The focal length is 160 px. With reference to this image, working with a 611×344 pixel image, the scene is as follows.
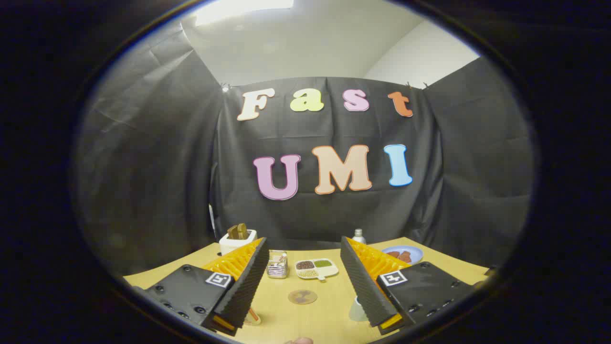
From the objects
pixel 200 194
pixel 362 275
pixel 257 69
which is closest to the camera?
pixel 362 275

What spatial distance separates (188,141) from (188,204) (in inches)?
15.49

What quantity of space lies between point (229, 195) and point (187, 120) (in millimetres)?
603

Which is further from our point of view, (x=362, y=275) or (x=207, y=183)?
(x=207, y=183)

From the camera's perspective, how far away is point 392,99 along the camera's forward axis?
102.7cm

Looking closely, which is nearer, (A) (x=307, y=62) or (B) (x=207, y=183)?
(B) (x=207, y=183)

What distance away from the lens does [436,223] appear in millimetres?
785

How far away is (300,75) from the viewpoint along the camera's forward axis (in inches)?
58.96

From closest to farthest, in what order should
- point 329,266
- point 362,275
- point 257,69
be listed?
point 362,275 < point 329,266 < point 257,69

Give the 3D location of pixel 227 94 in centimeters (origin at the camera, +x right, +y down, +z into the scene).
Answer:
(-68.9, -80.1, 98.6)

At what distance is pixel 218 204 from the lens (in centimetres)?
87.2

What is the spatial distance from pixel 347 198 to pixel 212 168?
87.7 cm

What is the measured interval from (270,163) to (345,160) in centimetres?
45.7

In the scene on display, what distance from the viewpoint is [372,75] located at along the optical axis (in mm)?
1550

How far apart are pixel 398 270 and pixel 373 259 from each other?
0.097 feet

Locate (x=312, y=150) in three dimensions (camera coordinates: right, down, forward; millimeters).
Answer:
(13, -196, 941)

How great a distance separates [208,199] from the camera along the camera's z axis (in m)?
0.811

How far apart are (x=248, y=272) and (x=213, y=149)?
106.9cm

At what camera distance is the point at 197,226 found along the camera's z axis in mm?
659

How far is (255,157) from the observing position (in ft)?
3.088

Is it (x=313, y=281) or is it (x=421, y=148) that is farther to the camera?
(x=421, y=148)

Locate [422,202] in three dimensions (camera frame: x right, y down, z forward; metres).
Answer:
(0.761, 0.187, 0.856)

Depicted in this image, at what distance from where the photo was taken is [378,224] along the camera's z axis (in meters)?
0.854
